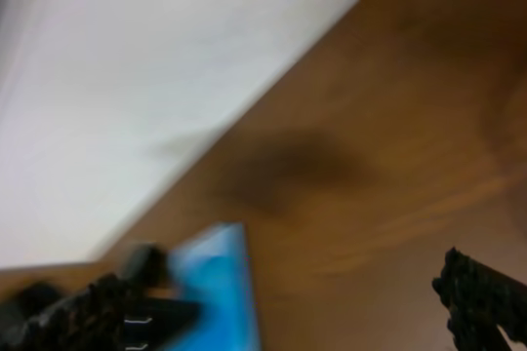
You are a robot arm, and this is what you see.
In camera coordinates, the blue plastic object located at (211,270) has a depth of 0.283 m.
